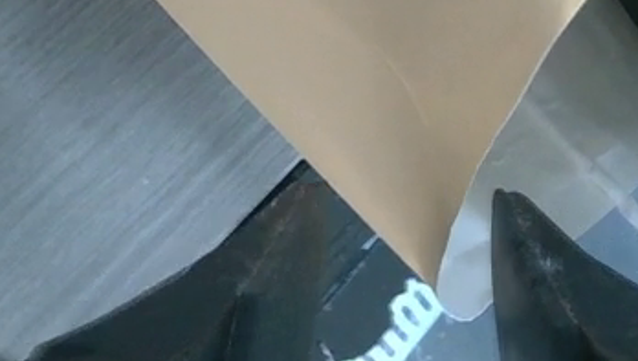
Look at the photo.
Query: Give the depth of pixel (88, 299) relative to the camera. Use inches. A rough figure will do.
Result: 14 in
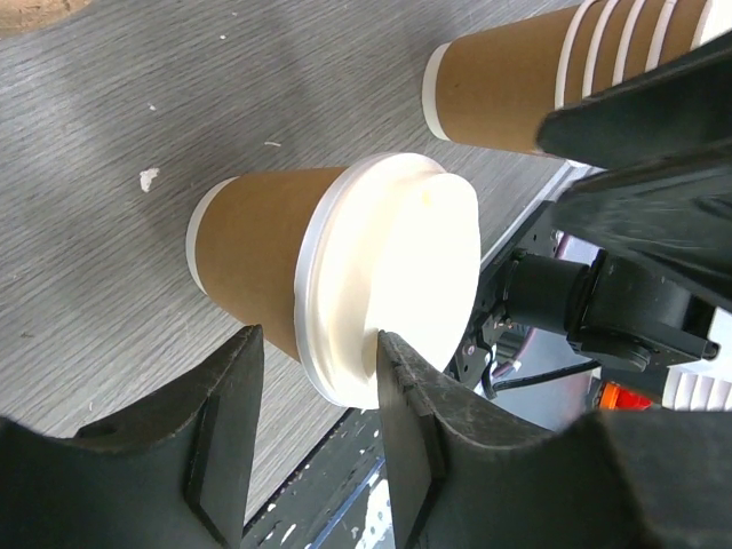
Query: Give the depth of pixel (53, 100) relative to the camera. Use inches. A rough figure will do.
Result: 6 in
